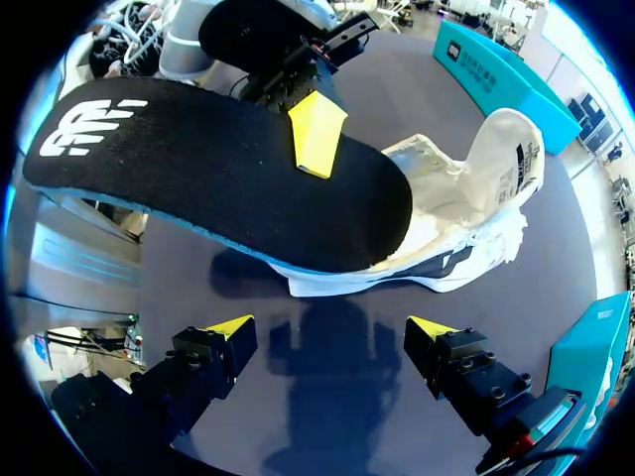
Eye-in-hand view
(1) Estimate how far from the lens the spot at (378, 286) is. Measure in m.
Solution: Approximately 0.208 m.
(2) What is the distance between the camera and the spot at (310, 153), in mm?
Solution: It's about 87 mm away.
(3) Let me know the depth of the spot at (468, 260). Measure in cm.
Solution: It's about 16.1 cm away.
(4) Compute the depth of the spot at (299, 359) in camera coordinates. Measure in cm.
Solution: I'd say 18.9 cm.
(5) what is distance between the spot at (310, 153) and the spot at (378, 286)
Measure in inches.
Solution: My estimate is 6.2 in.
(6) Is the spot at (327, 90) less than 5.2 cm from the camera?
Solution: no
